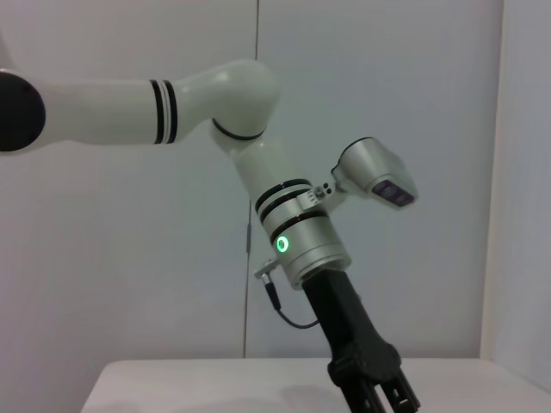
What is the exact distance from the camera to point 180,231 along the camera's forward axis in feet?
2.401

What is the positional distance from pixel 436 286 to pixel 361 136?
25.5cm

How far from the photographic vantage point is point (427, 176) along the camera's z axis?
0.777 meters

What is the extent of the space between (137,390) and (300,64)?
1.576ft

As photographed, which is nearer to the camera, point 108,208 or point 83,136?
point 83,136

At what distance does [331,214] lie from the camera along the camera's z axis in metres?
0.761

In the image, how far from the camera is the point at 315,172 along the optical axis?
0.752 metres

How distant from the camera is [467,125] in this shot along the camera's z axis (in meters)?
0.779

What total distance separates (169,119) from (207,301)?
0.398m

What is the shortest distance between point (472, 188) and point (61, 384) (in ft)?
2.149

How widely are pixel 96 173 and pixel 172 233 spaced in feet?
0.425

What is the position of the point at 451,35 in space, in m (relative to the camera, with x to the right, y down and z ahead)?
(0.248, -0.251, 0.767)

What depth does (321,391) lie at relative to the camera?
0.660 m

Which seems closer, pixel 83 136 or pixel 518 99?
pixel 83 136

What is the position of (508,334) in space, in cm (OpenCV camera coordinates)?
(31.9, 17.8, 74.0)

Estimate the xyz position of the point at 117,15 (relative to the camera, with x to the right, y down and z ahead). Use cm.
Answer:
(-21.7, -25.6, 69.8)

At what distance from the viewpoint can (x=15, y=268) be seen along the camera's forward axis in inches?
27.89

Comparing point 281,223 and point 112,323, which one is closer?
point 281,223

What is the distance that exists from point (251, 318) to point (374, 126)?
0.332 m

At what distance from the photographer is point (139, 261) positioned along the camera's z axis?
2.390ft

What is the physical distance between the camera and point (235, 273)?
74.8 cm
